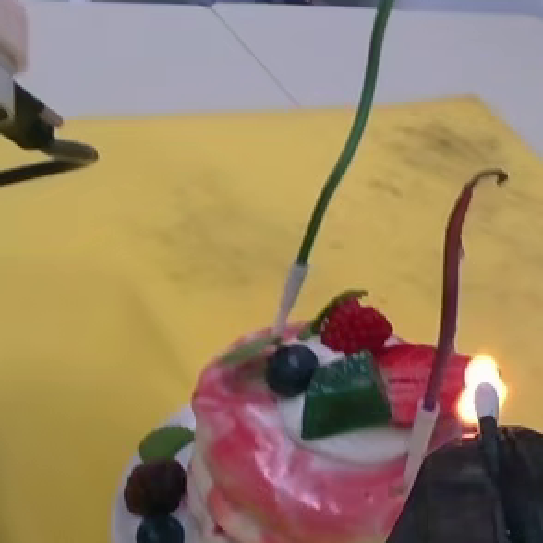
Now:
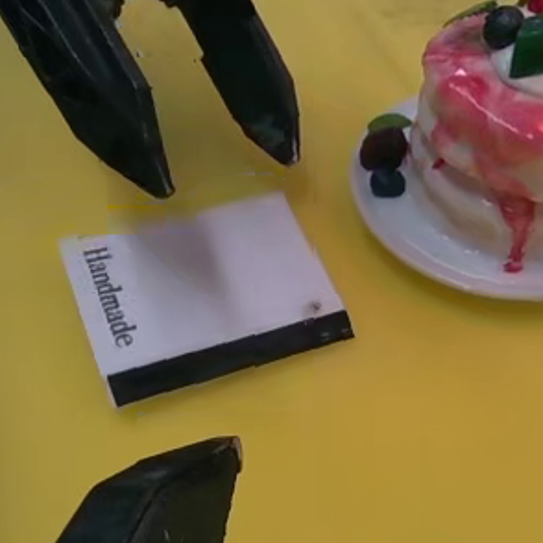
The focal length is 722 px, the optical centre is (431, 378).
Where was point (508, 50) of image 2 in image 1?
[299, 401]
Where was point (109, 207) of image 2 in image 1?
out of view
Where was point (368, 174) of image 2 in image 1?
[135, 524]
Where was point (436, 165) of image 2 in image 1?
[218, 530]
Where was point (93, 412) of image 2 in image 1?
out of view
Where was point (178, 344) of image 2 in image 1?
out of view
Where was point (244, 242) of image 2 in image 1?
out of view
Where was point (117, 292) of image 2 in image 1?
out of view
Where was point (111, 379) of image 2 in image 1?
out of view
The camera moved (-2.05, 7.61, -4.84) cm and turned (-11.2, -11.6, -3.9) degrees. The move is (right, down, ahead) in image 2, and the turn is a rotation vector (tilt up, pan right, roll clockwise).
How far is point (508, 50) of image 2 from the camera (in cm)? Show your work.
Same point in image 1: (299, 401)
Lens distortion: small
Corrected for the turn = (299, 401) rotated by (11.2, 11.6, 3.9) degrees = (450, 255)
Shift in y = 255 − 50 = 205 px
Pixels from centre = 255 − 378 = -123 px
Depth = (focal length × move down − pixels from centre × move ahead) / shift = (722 × 7.61 − (-123) × (-4.84)) / 205 = (5494.42 − 595.32) / 205 = 4899.1 / 205 = 23.9 cm
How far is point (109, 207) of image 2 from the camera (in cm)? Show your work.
Same point in image 1: out of view, so can't triangulate
Estimated depth ≈ 27.5 cm
